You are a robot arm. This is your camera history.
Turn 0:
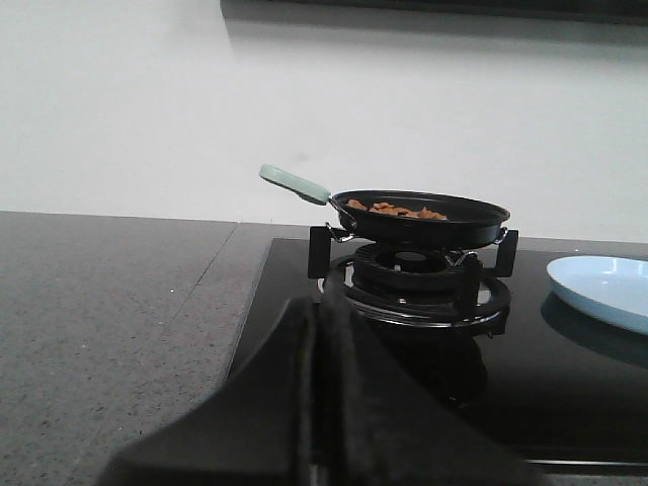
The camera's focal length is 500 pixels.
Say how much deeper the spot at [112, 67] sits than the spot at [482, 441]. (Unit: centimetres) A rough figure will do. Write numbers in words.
sixty-two centimetres

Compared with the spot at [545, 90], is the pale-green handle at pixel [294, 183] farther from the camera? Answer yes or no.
no

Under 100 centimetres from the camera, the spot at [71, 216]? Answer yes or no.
yes

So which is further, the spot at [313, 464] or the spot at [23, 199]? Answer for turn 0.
the spot at [23, 199]

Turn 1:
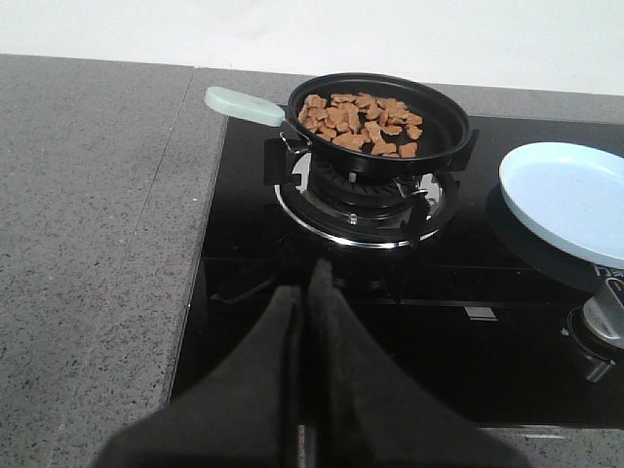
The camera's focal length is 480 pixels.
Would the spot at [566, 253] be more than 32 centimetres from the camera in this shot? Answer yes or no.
yes

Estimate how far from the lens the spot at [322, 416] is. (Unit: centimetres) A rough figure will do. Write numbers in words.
eight centimetres

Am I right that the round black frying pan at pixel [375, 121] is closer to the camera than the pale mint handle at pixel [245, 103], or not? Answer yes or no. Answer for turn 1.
no

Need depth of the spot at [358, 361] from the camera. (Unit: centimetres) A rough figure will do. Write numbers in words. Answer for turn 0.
nine centimetres

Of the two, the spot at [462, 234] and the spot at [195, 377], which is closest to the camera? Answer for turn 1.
the spot at [195, 377]

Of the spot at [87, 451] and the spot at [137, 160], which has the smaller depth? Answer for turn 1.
the spot at [87, 451]

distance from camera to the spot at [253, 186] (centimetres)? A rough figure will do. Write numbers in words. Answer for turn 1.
forty-eight centimetres

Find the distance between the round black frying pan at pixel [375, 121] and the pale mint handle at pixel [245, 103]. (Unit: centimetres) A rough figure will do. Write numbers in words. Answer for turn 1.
fifteen centimetres

